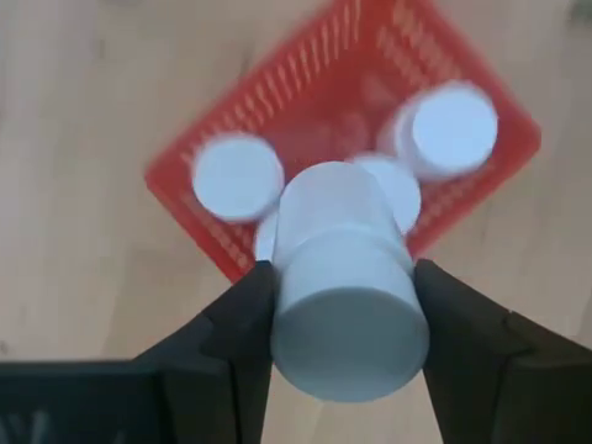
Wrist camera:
Of the point at (468, 154) and the point at (320, 217), the one in front from the camera's view is the point at (320, 217).
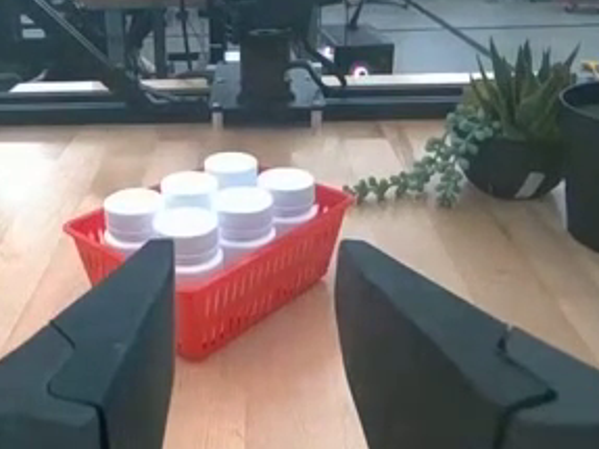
Of the point at (545, 299) and the point at (168, 92), the one in front from the camera's view is the point at (545, 299).
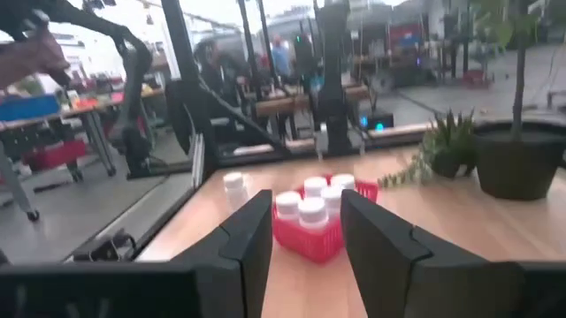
Of the point at (173, 15) and the point at (60, 134), the one in front from the camera's view is the point at (173, 15).
